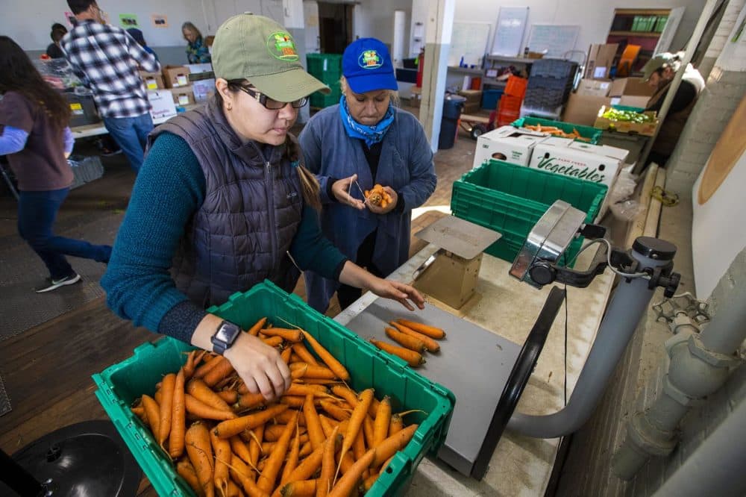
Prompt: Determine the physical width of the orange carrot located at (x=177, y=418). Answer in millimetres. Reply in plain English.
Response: Somewhere near 25 mm.

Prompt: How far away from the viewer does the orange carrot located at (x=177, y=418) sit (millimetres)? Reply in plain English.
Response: Roughly 721 mm.

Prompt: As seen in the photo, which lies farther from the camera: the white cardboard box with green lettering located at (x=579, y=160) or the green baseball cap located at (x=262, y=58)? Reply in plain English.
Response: The white cardboard box with green lettering is further away.

